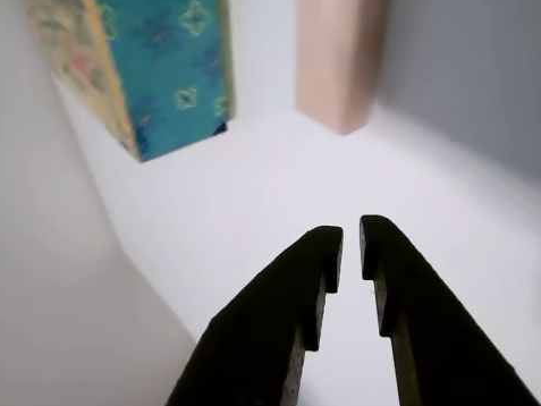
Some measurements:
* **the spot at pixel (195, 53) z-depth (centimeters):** 23.8
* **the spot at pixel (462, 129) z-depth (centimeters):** 17.1
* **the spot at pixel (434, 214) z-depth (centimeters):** 19.4
